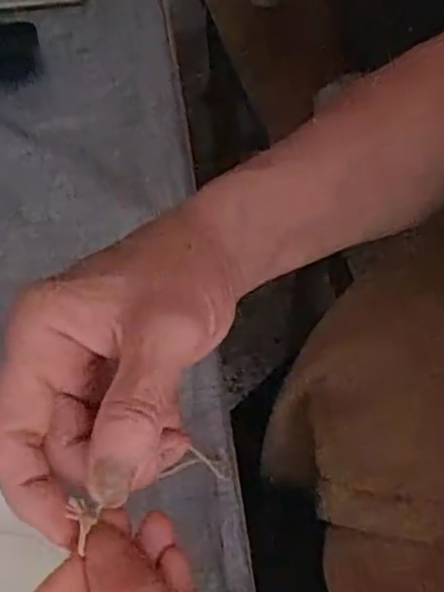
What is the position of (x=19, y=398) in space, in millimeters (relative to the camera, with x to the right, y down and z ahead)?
(-72, 36, 227)

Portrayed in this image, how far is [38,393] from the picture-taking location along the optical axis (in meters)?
0.230

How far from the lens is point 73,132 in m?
0.513

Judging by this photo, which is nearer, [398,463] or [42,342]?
[42,342]

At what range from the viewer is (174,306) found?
234 mm

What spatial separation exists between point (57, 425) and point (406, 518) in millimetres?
228

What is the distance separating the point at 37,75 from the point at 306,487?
0.380 metres

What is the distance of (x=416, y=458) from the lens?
38.6 cm

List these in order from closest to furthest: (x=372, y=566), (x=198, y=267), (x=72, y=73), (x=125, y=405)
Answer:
(x=125, y=405) < (x=198, y=267) < (x=372, y=566) < (x=72, y=73)

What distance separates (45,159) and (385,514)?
13.50 inches

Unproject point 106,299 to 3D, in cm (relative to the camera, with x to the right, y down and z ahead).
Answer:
(-4.2, 0.1, 23.9)

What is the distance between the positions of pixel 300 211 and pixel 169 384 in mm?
122

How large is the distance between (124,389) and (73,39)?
1.362ft

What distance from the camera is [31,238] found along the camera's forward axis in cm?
47.4

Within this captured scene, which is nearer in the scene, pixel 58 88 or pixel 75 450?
pixel 75 450

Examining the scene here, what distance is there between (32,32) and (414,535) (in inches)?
18.59

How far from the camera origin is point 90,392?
0.254 metres

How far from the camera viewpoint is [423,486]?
1.239ft

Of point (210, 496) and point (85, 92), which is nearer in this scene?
point (210, 496)

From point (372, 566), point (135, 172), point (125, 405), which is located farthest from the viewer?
point (135, 172)

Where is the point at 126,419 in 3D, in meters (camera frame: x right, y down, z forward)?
(-0.033, 0.042, 0.222)

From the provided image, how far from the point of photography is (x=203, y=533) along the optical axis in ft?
1.194

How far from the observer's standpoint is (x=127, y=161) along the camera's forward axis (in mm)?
494
